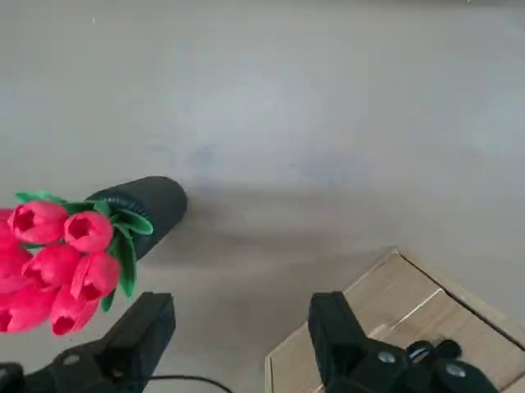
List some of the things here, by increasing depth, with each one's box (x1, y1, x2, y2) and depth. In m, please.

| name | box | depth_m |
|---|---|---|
| pink tulip bouquet | [0, 192, 153, 335] | 0.240 |
| black vase | [86, 176, 187, 260] | 0.435 |
| wooden box | [265, 251, 525, 393] | 0.461 |

